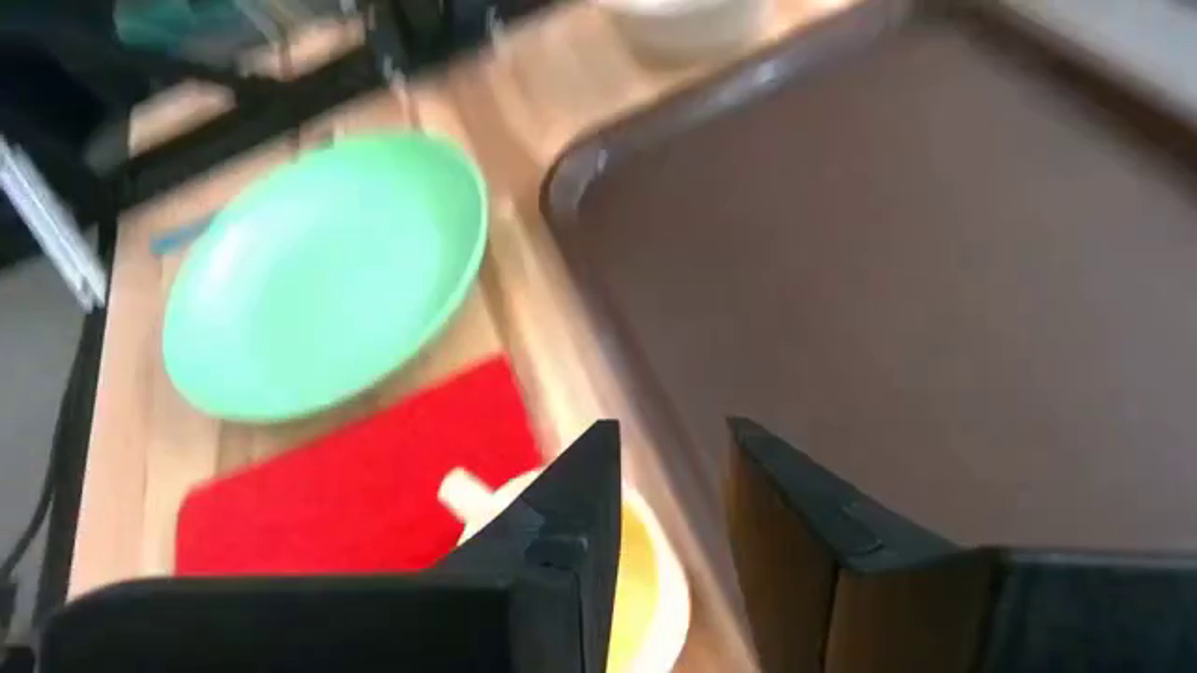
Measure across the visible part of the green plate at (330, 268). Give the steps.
Physical size ≈ 25.0 cm
Edge pixels: (174, 384), (475, 169)
Size in the image = √((475 − 174)² + (384 − 169)²) = 370 px
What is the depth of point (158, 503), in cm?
40.0
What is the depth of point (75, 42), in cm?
48.1
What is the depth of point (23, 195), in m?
0.518
